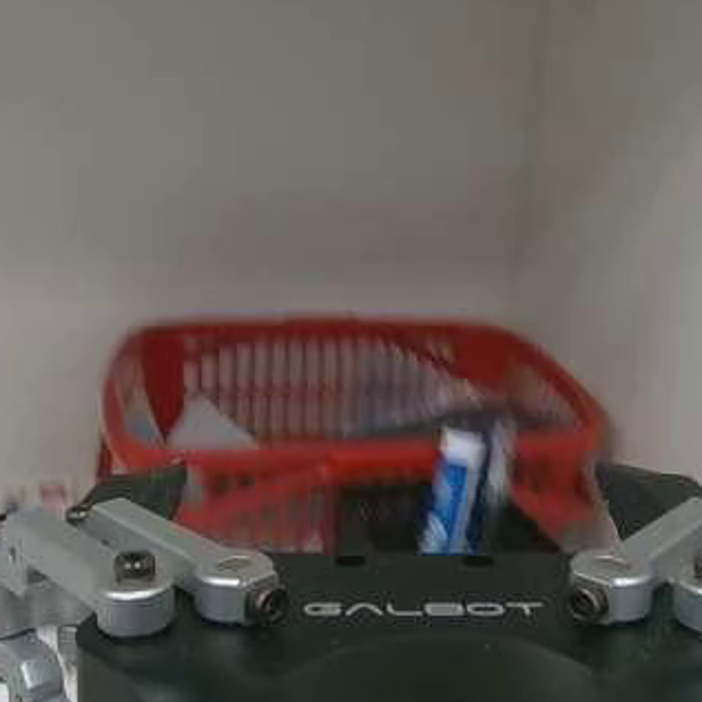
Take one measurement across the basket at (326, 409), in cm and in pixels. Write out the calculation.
True size ~ 24.4 cm
Edge pixels: (105, 390), (604, 433)
Size in the image = sqrt((604 - 105)**2 + (433 - 390)**2) = 501 px
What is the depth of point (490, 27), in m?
0.53
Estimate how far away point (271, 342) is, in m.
0.55
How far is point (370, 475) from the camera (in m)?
0.38
